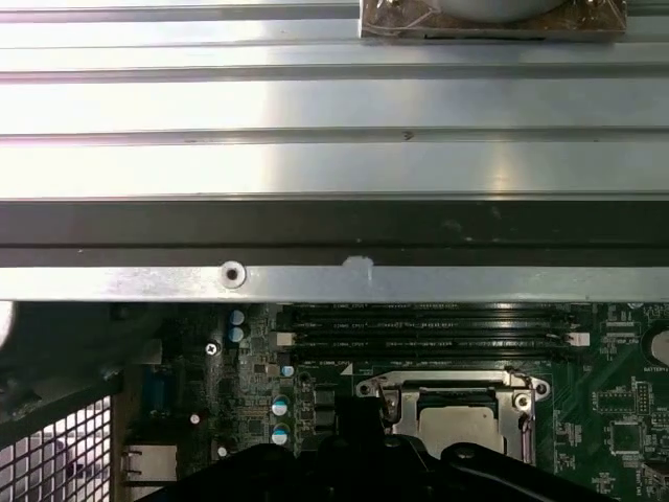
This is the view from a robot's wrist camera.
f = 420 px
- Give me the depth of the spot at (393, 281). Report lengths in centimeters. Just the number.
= 7.5
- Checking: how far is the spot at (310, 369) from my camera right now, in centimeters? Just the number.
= 22.2
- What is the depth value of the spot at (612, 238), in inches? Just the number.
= 2.9
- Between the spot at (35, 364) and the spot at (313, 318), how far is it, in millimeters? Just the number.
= 131
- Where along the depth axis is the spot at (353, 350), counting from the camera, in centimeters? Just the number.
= 22.1
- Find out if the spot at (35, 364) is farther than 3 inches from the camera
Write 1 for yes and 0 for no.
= 1
